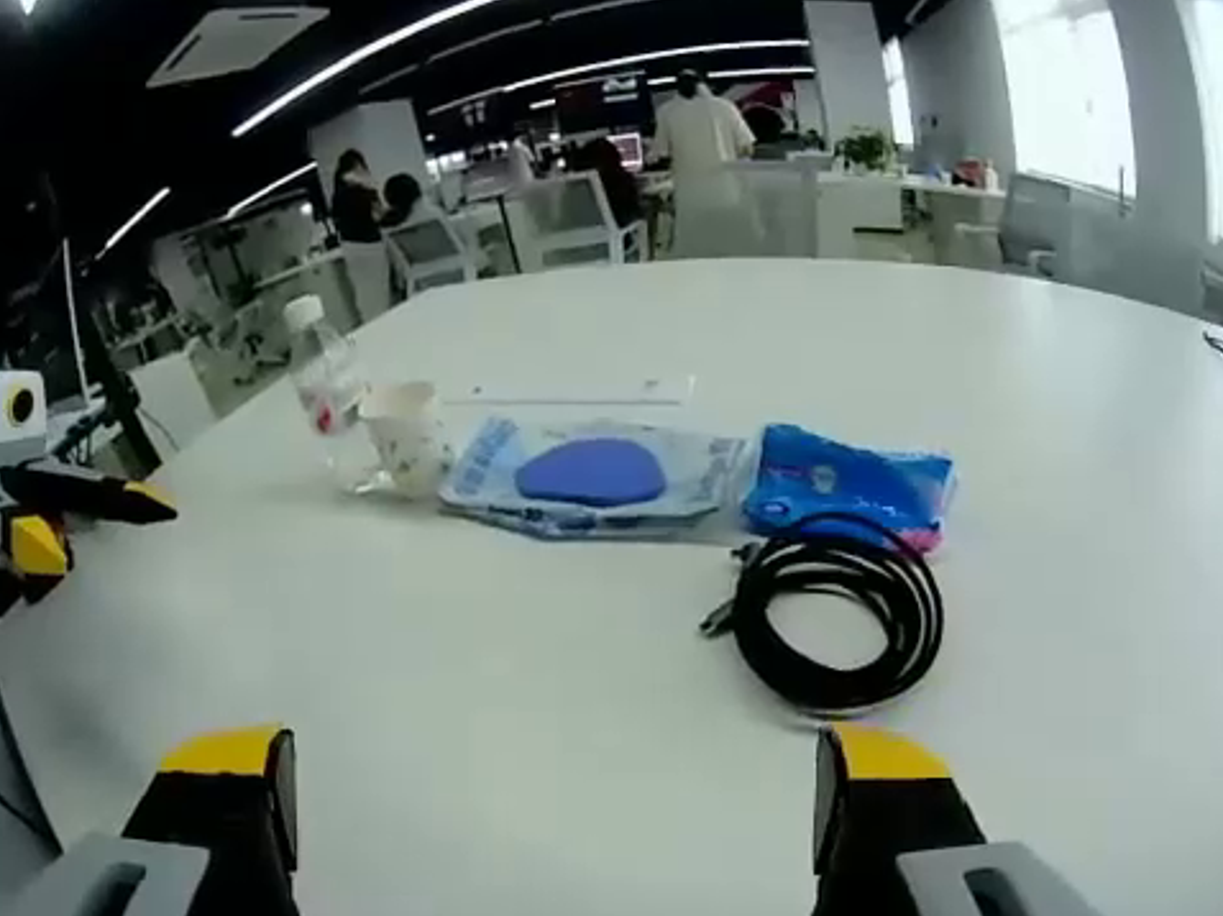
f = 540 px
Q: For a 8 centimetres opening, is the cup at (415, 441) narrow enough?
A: Yes.
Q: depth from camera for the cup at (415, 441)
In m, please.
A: Approx. 0.401 metres.
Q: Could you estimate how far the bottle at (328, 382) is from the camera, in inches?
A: Approx. 16.0 inches.
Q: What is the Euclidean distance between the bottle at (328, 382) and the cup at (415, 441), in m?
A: Approx. 0.092 metres.
